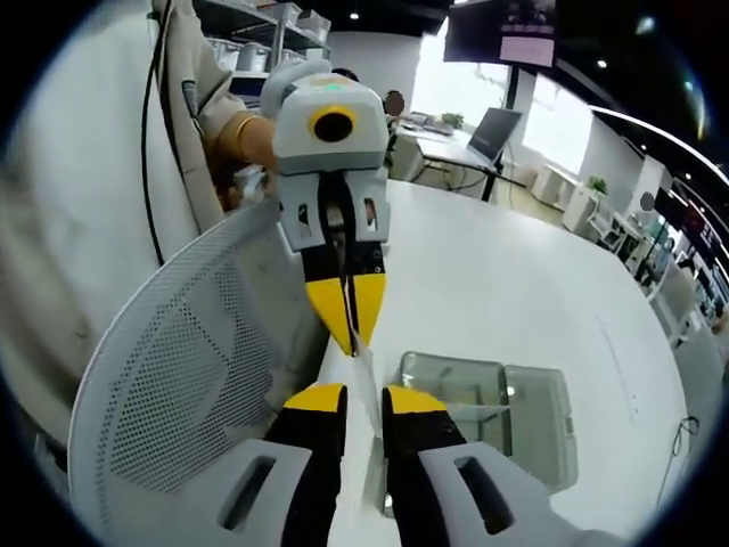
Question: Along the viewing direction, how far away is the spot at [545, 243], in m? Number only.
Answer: 0.561

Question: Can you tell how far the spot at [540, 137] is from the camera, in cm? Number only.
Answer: 311.3

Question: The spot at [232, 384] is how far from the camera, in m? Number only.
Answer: 0.184

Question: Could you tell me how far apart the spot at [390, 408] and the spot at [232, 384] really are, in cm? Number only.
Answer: 17.2

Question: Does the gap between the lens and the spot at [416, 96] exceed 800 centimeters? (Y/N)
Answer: N

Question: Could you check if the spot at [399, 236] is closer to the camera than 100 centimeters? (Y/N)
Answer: Y

